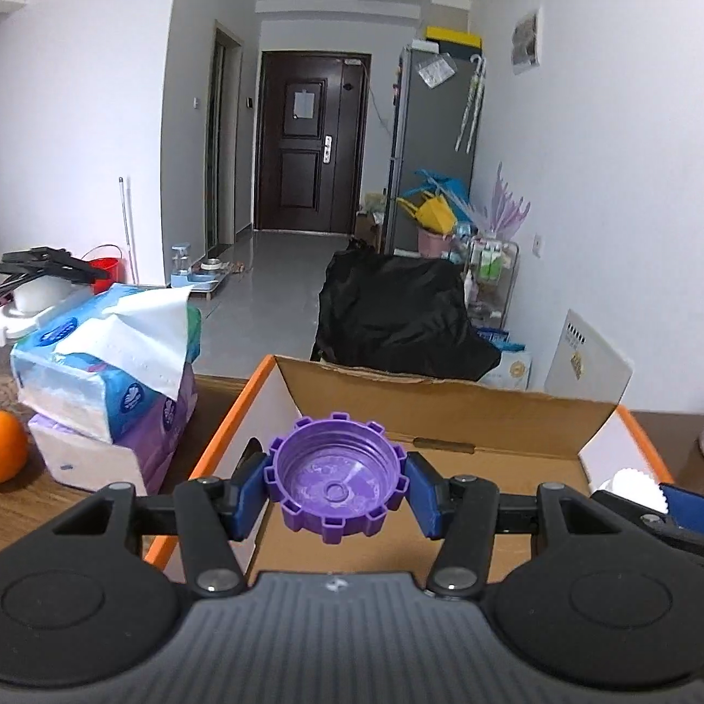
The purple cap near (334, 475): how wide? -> 1.9 inches
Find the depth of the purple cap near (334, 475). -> 6.0 inches
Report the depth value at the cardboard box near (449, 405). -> 13.3 inches
